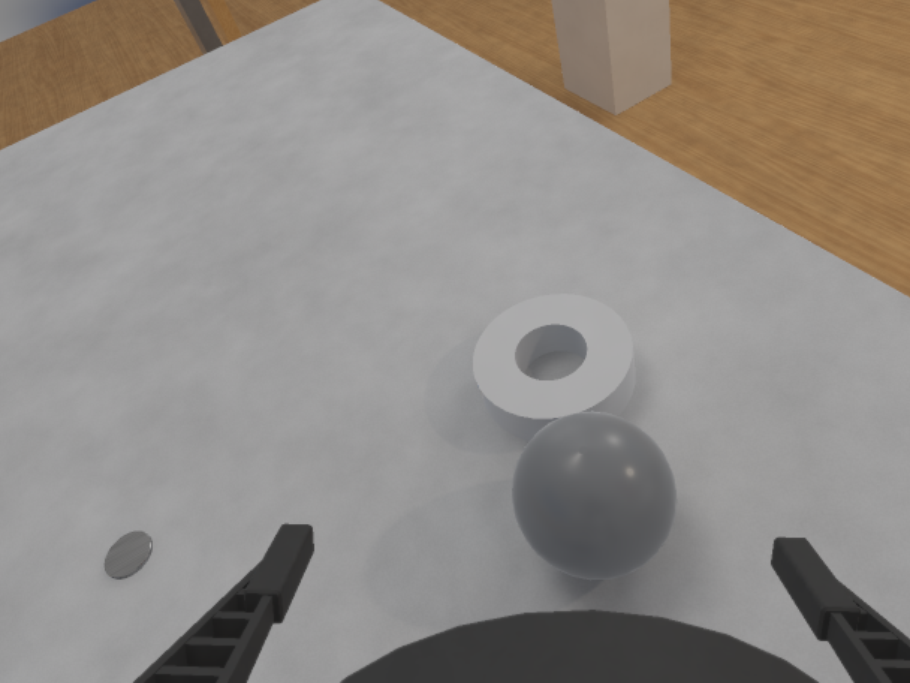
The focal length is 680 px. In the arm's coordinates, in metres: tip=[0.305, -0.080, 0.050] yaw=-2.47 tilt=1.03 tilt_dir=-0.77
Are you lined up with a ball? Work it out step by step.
Ball: pixel (594, 496)
Going straight down, the gripper lands: below the image
Gap right in the image ≈ 0.010 m
Gap up in the image ≈ 0.041 m
Image right, in the arm's axes = (cos(yaw), sin(yaw)) = (cos(-2.47), sin(-2.47)) = (-0.783, -0.622)
Image up, in the arm's axes = (-sin(yaw), cos(yaw)) = (0.622, -0.783)
Move = gap right * image right + gap up * image up = 0.010 * (-0.783, -0.622) + 0.041 * (0.622, -0.783) = (0.018, -0.038) m
Goal = tip + move = (0.305, -0.080) + (0.018, -0.038) = (0.323, -0.118) m
Distance to move = sqrt(0.018^2 + (-0.038)^2) = 0.042 m
Lined up (within 0.02 m)? 0.042 >= 0.02, so no
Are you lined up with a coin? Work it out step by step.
Coin: pixel (127, 554)
Going straight down, the gripper lands: below the image
Gap right in the image ≈ -0.198 m
Gap up in the image ≈ 0.059 m
Image right, in the arm's axes = (cos(yaw), sin(yaw)) = (cos(-2.47), sin(-2.47)) = (-0.783, -0.622)
Image up, in the arm's axes = (-sin(yaw), cos(yaw)) = (0.622, -0.783)
Move = gap right * image right + gap up * image up = -0.198 * (-0.783, -0.622) + 0.059 * (0.622, -0.783) = (0.192, 0.077) m
Goal = tip + move = (0.305, -0.080) + (0.192, 0.077) = (0.497, -0.003) m
Distance to move = sqrt(0.192^2 + 0.077^2) = 0.207 m
Lined up (within 0.02 m)? 0.207 >= 0.02, so no
